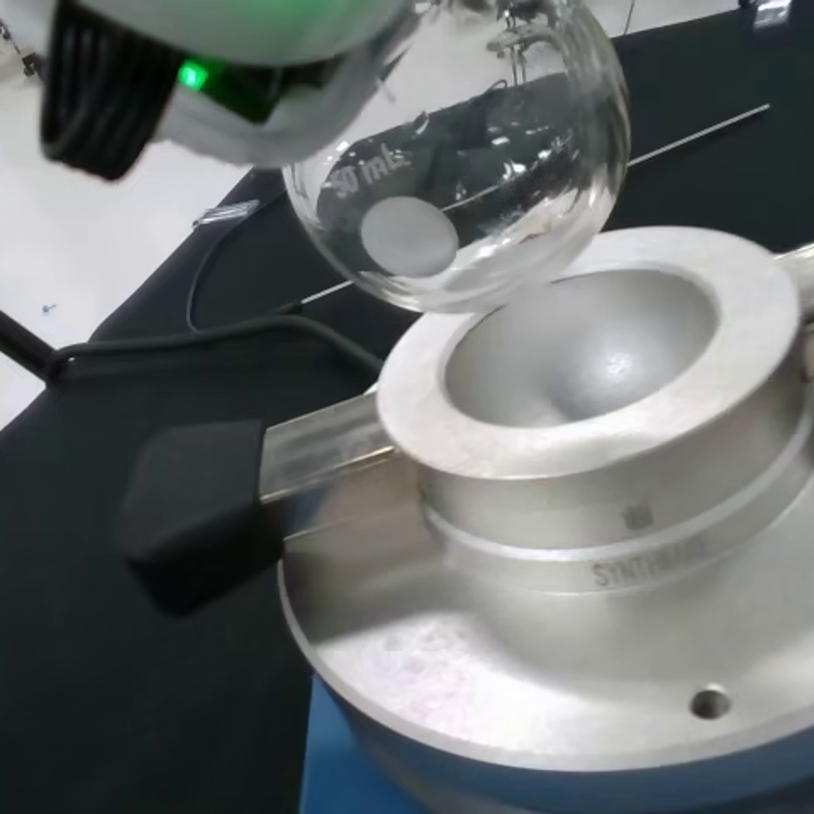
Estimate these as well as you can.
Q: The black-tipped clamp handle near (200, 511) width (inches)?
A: About 1.1 in.
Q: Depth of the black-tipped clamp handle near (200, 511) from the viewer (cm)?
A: About 19.9 cm.
